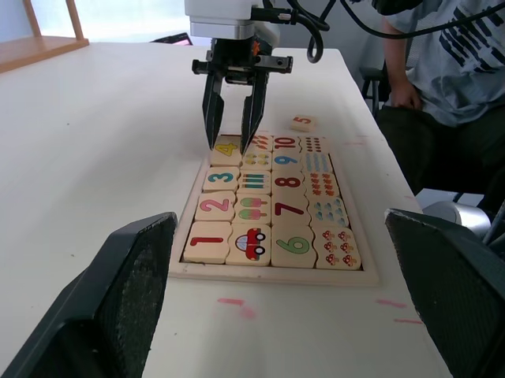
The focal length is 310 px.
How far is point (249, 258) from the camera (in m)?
0.193
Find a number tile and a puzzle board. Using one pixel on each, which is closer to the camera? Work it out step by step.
Number tile: at (249, 240), depth ≈ 20.6 cm
Puzzle board: at (271, 214), depth ≈ 22.9 cm
Comparison: 20.6 < 22.9
Answer: number tile
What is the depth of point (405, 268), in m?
0.093
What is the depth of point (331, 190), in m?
0.255
